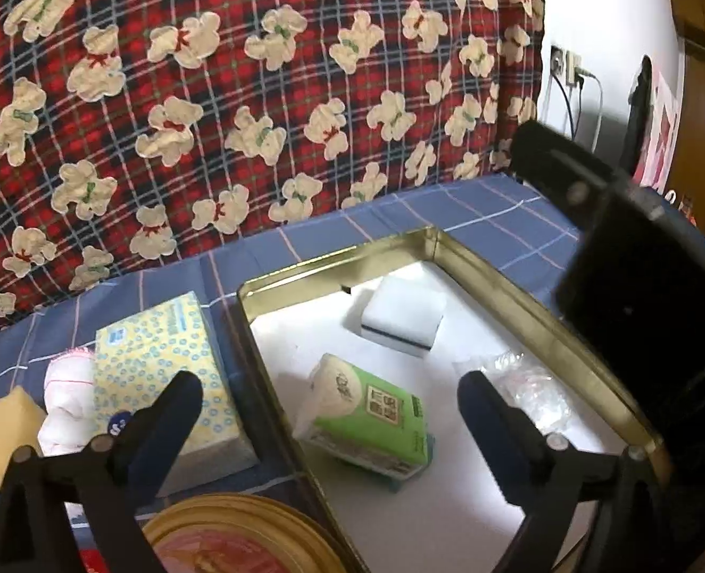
Q1. Looking at this photo, what's the depth of the spot at 126,222?
A1. 28.8 cm

Q2. What's the range from the camera to the red bear-print blanket located at 232,80?
A2. 26.5 cm

Q3. Work out how far the spot at 277,129 is from the camera's viewpoint.
A3. 33.3 cm

Q4. Checking: how far is the spot at 298,316 from my camera right now?
A4. 27.0 cm

Q5. Which one is more in the foreground, the green tissue pack located at 370,415 or the gold tin box located at 492,274?
A5. the green tissue pack

Q6. How far are the red bear-print blanket located at 232,80 and the white rolled cloth located at 67,404 from each other?
A6. 32.2 cm

